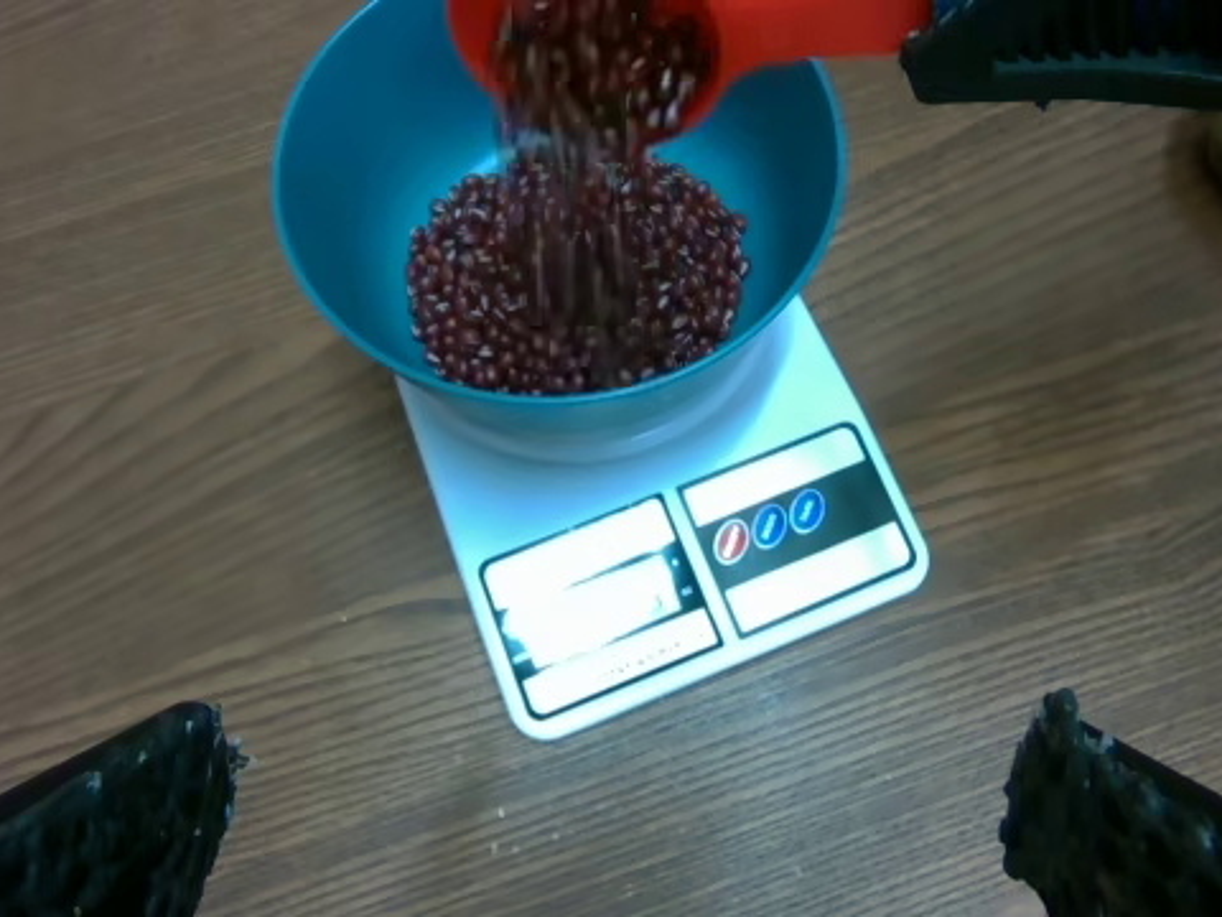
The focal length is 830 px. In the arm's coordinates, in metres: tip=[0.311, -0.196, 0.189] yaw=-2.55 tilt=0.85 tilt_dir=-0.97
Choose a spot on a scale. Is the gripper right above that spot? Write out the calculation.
Scale: pixel (668, 548)
Where the gripper would land: (637, 784)
Error right in the image ~ 0.010 m
Error up in the image ~ 0.074 m
Image right, in the arm's axes = (cos(yaw), sin(yaw)) = (cos(-2.55), sin(-2.55)) = (-0.830, -0.558)
Image up, in the arm's axes = (-sin(yaw), cos(yaw)) = (0.558, -0.830)
Move = error right * image right + error up * image up = 0.010 * (-0.830, -0.558) + 0.074 * (0.558, -0.830) = (0.033, -0.067) m
Target = tip + move = (0.311, -0.196) + (0.033, -0.067) = (0.344, -0.263) m
Length of the move = sqrt(0.033**2 + (-0.067)**2) = 0.075 m
Lined up (within 0.02 m)? 0.075 >= 0.02, so no
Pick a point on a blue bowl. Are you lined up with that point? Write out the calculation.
Blue bowl: pixel (390, 115)
Where the gripper would land: (637, 784)
Error right in the image ~ -0.085 m
Error up in the image ~ 0.209 m
Image right, in the arm's axes = (cos(yaw), sin(yaw)) = (cos(-2.55), sin(-2.55)) = (-0.830, -0.558)
Image up, in the arm's axes = (-sin(yaw), cos(yaw)) = (0.558, -0.830)
Move = error right * image right + error up * image up = -0.085 * (-0.830, -0.558) + 0.209 * (0.558, -0.830) = (0.187, -0.126) m
Target = tip + move = (0.311, -0.196) + (0.187, -0.126) = (0.498, -0.322) m
Length of the move = sqrt(0.187**2 + (-0.126)**2) = 0.225 m
Lined up (within 0.02 m)? 0.225 >= 0.02, so no
